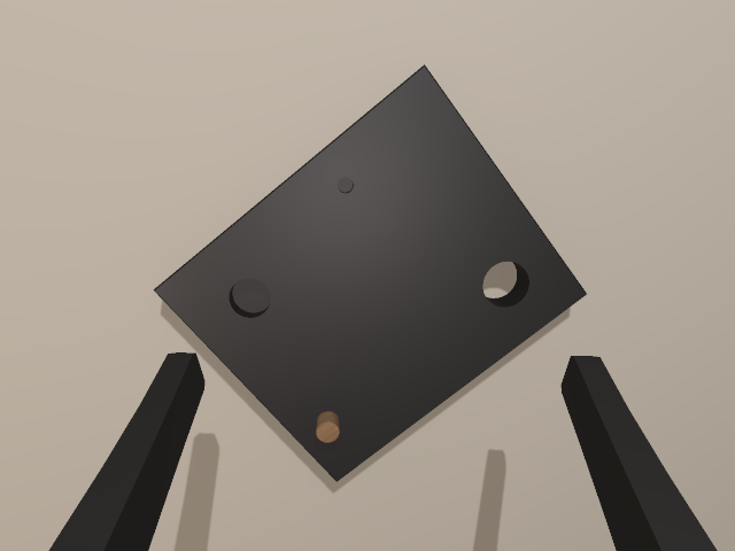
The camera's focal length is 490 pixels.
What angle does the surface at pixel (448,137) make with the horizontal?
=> around 0°
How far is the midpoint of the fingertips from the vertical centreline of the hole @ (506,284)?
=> around 0.05 meters
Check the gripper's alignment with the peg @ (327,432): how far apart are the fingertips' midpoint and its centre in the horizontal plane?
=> around 0.04 meters
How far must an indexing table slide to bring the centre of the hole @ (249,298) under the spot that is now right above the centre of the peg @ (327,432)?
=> around 0.05 meters
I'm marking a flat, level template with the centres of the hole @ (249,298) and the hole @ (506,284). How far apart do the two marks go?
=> around 0.08 meters
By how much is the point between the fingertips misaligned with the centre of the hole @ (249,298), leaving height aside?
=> around 0.04 meters
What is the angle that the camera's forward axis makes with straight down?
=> around 13°
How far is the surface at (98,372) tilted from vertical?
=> around 90°
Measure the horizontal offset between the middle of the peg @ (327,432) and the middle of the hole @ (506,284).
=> around 0.08 meters
